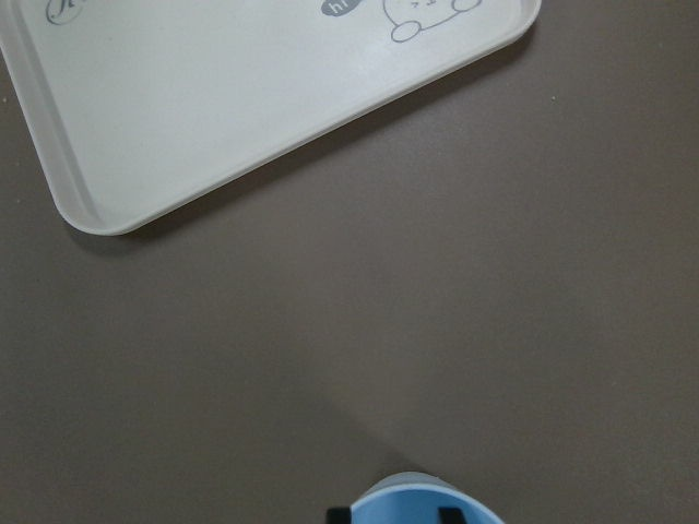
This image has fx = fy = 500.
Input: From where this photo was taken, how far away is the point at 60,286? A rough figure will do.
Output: Close to 29 centimetres.
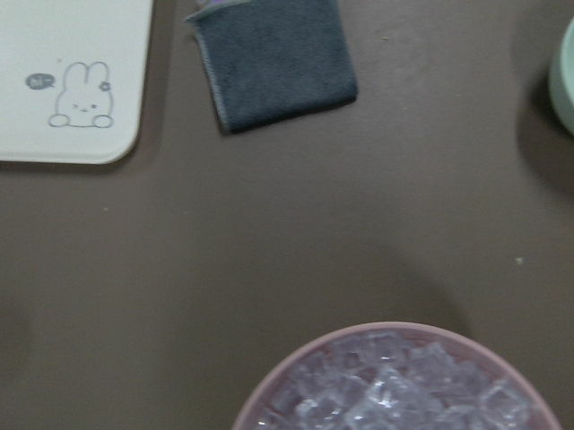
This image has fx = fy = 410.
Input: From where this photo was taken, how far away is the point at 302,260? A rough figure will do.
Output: Close to 35 centimetres.
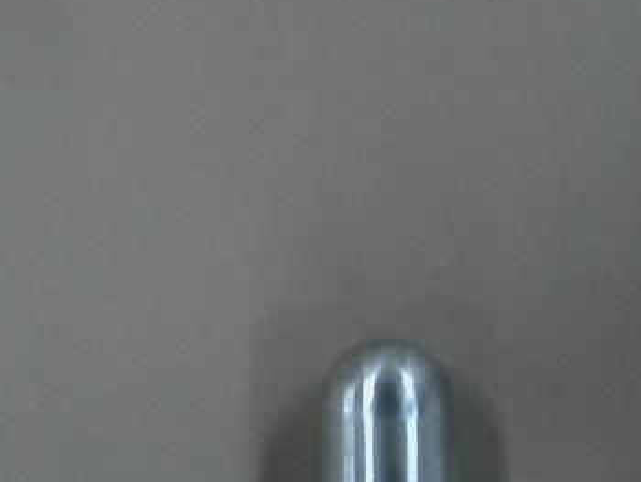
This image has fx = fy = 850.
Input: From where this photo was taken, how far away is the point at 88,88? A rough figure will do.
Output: Close to 17 centimetres.
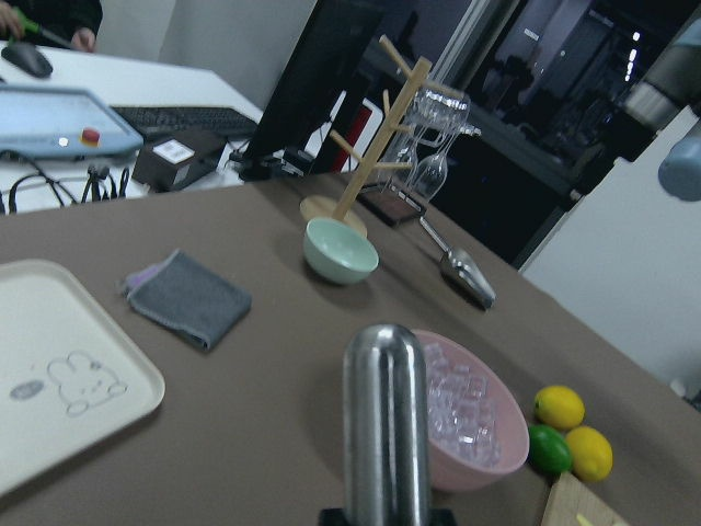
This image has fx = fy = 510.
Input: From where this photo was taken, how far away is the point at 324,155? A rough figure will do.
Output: Close to 121 centimetres.
